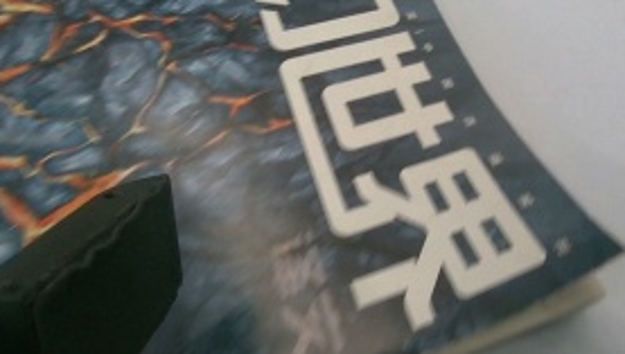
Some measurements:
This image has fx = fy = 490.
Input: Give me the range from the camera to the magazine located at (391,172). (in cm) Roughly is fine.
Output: 12 cm
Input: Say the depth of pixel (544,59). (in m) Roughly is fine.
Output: 0.15 m
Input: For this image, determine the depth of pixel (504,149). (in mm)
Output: 114 mm
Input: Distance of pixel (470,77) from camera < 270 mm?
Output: Yes
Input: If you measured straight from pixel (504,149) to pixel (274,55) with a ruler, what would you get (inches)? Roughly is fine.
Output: 3 in
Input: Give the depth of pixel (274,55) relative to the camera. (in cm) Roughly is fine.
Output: 15 cm
